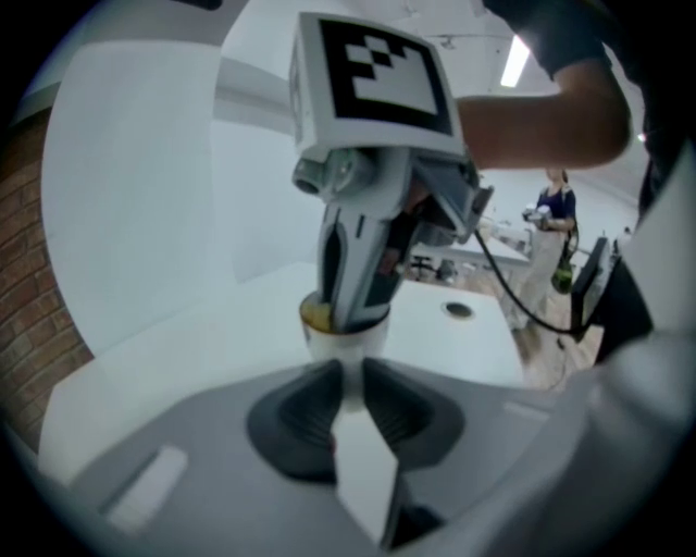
the spot at pixel column 384, row 184 vs the spot at pixel column 211, row 324 closest - The spot at pixel column 384, row 184
sensor-to-cup @ column 348, row 345 distance - 11.3 cm
range to the spot at pixel column 246, row 246 - 42.1 cm
closer: the spot at pixel column 451, row 188 or the spot at pixel column 365, row 420 - The spot at pixel column 451, row 188
